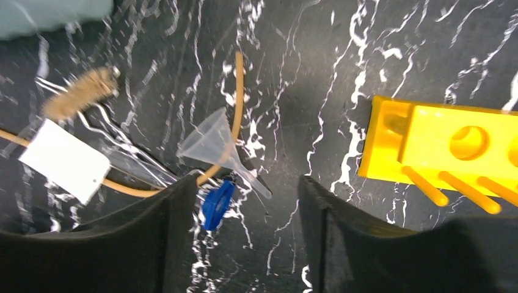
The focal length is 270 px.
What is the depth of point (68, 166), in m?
0.31
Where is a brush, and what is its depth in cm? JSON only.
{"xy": [94, 86], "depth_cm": 26.8}
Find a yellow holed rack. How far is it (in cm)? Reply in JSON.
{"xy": [439, 146], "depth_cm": 16.1}
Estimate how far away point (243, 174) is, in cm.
28.2
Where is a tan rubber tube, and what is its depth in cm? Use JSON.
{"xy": [123, 190], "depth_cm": 31.2}
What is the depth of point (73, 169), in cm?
30.9
